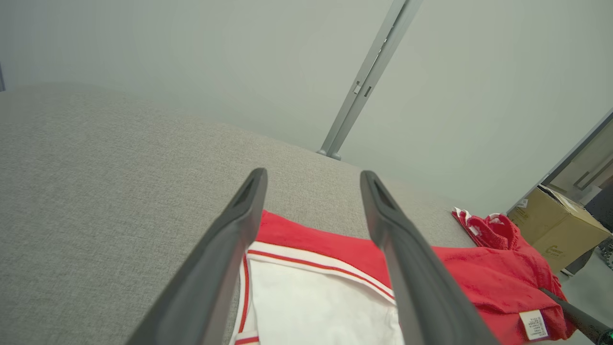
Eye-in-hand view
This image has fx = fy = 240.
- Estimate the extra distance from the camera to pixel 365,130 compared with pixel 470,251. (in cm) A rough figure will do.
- 45 centimetres
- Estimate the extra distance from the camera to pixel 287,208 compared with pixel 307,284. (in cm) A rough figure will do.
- 7 centimetres
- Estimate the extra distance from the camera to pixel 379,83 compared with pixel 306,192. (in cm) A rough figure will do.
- 37 centimetres
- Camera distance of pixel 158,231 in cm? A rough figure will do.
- 21 centimetres
